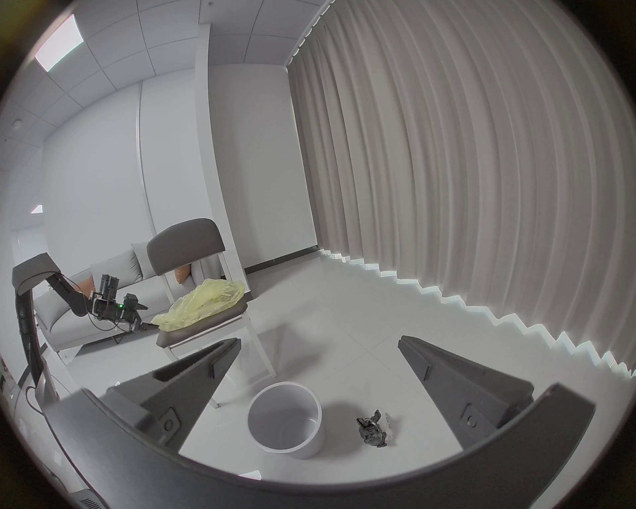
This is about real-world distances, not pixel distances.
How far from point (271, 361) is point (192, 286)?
90.4 centimetres

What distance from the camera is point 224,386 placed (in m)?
0.68

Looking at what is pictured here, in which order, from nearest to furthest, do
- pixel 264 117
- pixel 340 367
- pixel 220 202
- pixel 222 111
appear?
pixel 340 367
pixel 220 202
pixel 222 111
pixel 264 117

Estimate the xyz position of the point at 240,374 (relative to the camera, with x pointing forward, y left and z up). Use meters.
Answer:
(0.758, 0.411, -0.638)

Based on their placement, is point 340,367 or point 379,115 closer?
point 340,367

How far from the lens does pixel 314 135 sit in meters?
1.77

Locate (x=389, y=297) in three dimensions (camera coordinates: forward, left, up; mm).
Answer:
(1210, -530, -312)

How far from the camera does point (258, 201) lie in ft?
6.73

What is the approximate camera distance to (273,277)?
1.95 meters

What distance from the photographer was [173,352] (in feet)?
1.49

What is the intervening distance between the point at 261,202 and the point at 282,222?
37.9cm

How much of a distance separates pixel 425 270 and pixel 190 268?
71.25 inches

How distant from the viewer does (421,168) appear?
3.005 feet

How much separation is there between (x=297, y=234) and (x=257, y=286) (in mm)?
941

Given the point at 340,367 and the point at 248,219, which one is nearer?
the point at 340,367

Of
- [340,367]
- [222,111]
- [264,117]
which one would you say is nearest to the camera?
[340,367]

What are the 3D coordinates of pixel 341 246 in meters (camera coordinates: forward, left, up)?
(2.018, -0.271, 0.108)

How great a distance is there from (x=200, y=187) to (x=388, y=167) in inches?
67.63

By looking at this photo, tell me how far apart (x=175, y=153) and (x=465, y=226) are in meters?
2.46

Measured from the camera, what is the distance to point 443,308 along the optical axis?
37.13 inches

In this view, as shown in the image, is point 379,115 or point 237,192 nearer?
point 379,115

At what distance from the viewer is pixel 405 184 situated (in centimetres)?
108.9

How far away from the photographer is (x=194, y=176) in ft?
4.60
